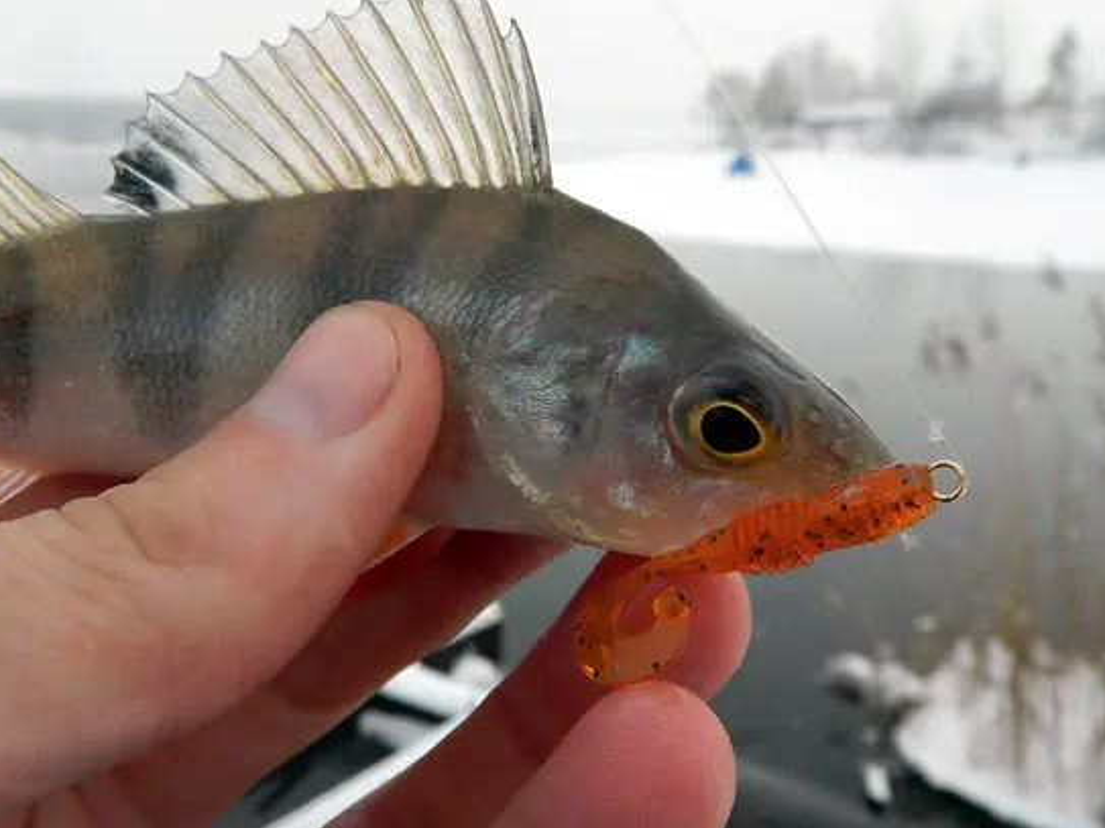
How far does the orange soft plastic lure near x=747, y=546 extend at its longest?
The maximum extent of the orange soft plastic lure near x=747, y=546 is roughly 1.8 inches.
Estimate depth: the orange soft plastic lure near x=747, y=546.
From the viewpoint of this photo, the orange soft plastic lure near x=747, y=546 is 5.9 inches away.
